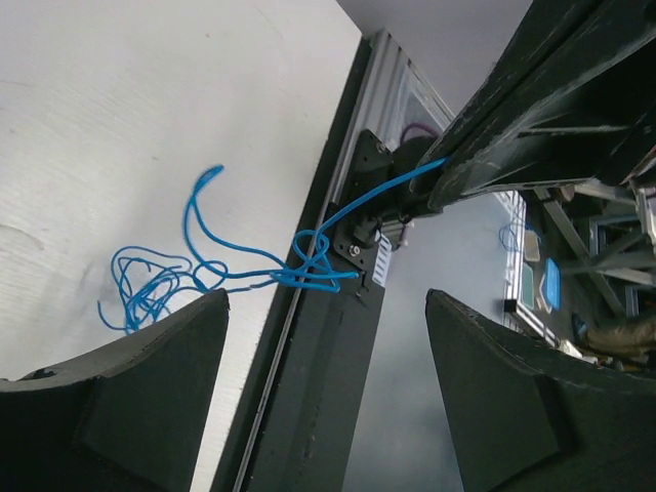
The distance from the camera to the point at (172, 115) is 37.5 cm.
The distance from the camera to the point at (398, 427) is 54.3 cm.
The distance from the camera to the point at (568, 215) is 360.9 cm.
The distance from the camera to the point at (380, 144) is 58.8 cm.
The distance from the camera to the point at (399, 168) is 45.3 cm.
